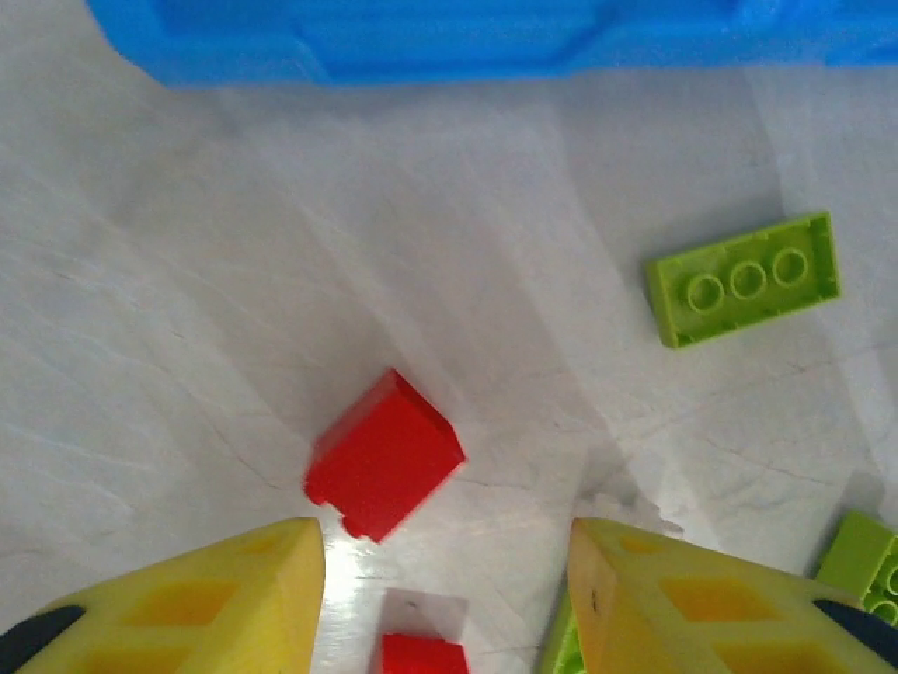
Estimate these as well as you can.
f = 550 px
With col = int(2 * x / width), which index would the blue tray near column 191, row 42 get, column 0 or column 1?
column 0

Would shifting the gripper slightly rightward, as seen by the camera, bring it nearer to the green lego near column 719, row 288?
yes

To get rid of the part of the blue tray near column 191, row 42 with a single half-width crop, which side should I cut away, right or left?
left

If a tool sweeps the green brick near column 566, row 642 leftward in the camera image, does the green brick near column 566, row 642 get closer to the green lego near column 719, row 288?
no

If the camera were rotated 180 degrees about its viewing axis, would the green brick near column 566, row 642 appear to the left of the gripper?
yes

